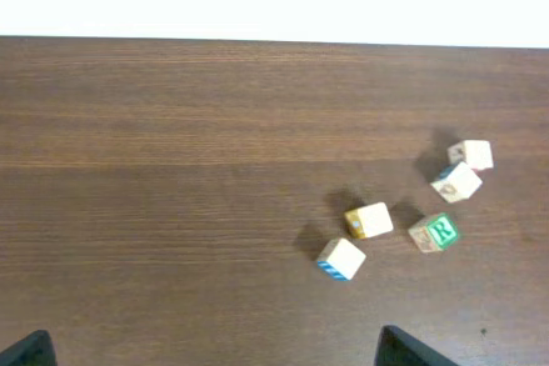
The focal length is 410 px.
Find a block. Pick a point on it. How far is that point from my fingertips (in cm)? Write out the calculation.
Where the fingertips would meet: at (214, 350), depth ≈ 9.5 cm
Block: at (340, 257), depth ≈ 40.0 cm
Forward = object depth - fingertip depth = 40.0 - 9.5 = 30.5 cm
Right of the fingertips ≈ 12.1 cm
Down from the fingertips ≈ 1.7 cm
Straight-line distance = √(forward² + right² + down²) = √(30.5² + 12.1² + 1.7²) = 32.9 cm
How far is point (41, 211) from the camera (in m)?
0.401
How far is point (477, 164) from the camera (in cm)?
44.5
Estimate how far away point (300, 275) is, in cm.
42.4
